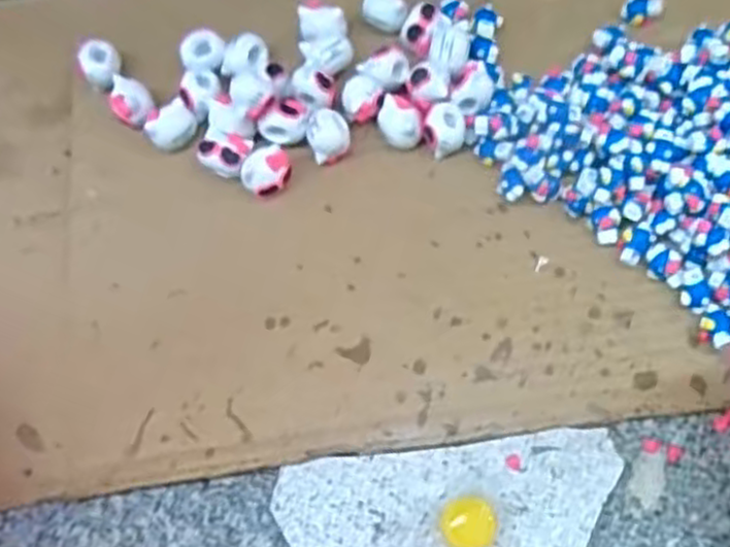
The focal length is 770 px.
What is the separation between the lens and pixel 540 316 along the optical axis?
37.7 centimetres

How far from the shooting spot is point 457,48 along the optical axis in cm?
42.4

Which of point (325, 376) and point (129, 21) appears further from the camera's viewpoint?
point (129, 21)

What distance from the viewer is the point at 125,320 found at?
0.41 metres

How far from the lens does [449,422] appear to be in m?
0.36

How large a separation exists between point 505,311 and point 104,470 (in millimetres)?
208

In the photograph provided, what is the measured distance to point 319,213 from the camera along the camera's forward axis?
0.42 metres

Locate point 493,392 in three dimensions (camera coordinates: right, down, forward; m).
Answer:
(0.062, 0.058, 0.363)

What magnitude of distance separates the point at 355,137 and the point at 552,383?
0.17 metres

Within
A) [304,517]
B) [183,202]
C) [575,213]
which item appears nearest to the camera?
[304,517]

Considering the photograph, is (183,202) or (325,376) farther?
(183,202)

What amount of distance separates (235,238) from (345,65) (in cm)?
11.1

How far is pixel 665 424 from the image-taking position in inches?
13.90

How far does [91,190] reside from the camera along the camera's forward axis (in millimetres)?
453

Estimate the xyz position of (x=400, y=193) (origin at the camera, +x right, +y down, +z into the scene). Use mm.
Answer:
(20, -42, 418)

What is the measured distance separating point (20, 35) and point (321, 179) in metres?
0.20

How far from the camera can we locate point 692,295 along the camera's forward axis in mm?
362

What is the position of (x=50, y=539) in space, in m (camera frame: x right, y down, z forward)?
(-0.151, 0.128, 0.374)

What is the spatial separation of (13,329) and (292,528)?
0.18 metres

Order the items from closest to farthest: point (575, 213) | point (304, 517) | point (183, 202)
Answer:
point (304, 517) < point (575, 213) < point (183, 202)

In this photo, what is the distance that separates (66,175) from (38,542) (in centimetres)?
20.0

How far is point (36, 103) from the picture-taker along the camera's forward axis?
0.47 metres

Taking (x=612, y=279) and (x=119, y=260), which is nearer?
(x=612, y=279)
